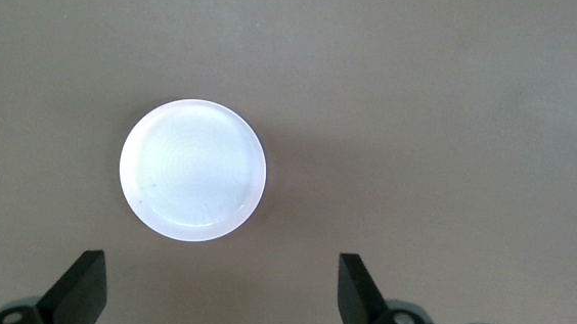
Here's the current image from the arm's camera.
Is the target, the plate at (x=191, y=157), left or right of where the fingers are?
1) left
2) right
1) left
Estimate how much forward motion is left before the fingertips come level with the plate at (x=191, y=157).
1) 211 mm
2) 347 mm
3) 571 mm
2) 347 mm
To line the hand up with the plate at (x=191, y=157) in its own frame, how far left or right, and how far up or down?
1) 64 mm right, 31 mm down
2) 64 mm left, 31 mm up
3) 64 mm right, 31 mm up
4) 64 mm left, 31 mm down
4) 64 mm left, 31 mm down
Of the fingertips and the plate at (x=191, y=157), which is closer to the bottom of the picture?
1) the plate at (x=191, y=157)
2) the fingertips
2) the fingertips
